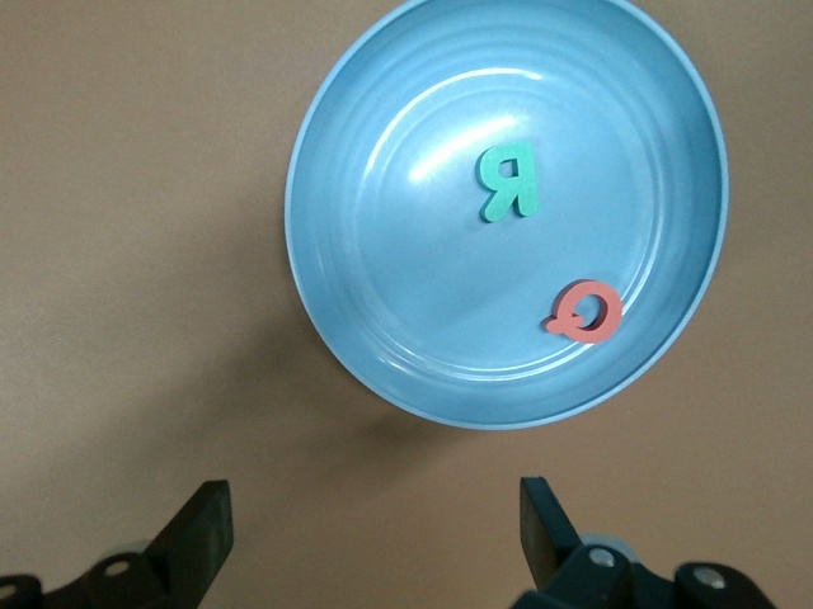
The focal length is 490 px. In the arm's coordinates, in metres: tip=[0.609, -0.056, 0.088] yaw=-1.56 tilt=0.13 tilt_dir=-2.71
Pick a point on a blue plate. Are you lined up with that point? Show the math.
Blue plate: pixel (381, 367)
Going straight down, the gripper lands at: (376, 402)
Gap right in the image ~ 0.003 m
Gap up in the image ~ 0.014 m
Image right, in the arm's axes = (cos(yaw), sin(yaw)) = (cos(-1.56), sin(-1.56)) = (0.011, -1.000)
Image up, in the arm's axes = (-sin(yaw), cos(yaw)) = (1.000, 0.011)
Move = gap right * image right + gap up * image up = 0.003 * (0.011, -1.000) + 0.014 * (1.000, 0.011) = (0.014, -0.003) m
Target = tip + move = (0.609, -0.056) + (0.014, -0.003) = (0.623, -0.059) m
Length of the move = sqrt(0.014**2 + (-0.003)**2) = 0.014 m
Lined up (within 0.02 m)? 0.014 < 0.02, so yes
